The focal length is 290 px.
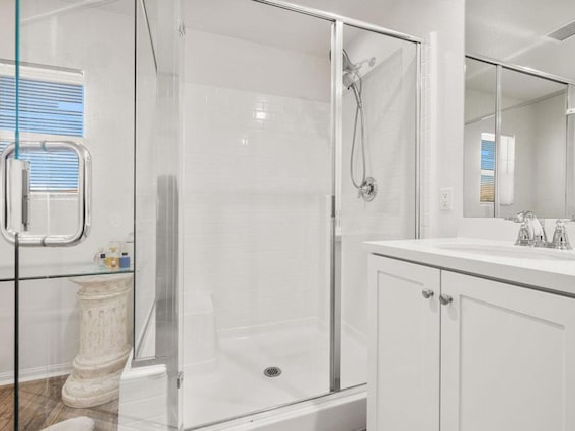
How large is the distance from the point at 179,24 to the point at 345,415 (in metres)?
1.92

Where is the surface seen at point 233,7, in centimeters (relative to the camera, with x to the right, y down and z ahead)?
(-36, -137, 193)

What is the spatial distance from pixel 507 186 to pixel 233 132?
179 centimetres

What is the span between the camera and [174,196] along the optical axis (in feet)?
4.29

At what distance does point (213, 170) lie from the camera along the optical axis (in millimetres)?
2242

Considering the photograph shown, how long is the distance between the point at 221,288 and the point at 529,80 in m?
2.16

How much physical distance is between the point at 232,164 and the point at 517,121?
175 cm

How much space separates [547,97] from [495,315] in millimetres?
995

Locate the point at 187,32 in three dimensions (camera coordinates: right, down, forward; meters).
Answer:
(-0.74, -1.36, 2.17)

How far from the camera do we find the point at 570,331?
571mm

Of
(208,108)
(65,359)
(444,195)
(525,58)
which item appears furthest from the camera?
(208,108)

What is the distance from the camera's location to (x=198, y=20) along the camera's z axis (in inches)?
82.1

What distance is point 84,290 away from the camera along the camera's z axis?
2.39 ft

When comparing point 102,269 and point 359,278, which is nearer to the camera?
point 102,269

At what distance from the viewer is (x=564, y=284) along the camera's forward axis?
58cm

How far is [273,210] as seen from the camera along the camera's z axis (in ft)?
7.82

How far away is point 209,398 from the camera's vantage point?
153 centimetres

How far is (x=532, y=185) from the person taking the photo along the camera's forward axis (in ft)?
4.00

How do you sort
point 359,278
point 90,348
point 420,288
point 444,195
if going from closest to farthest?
point 90,348
point 420,288
point 444,195
point 359,278

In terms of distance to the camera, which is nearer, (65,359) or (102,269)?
(65,359)

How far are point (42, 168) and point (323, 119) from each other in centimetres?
218

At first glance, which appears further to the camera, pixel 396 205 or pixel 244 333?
pixel 244 333

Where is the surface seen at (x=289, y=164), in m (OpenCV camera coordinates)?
(0.01, -0.42, 2.42)
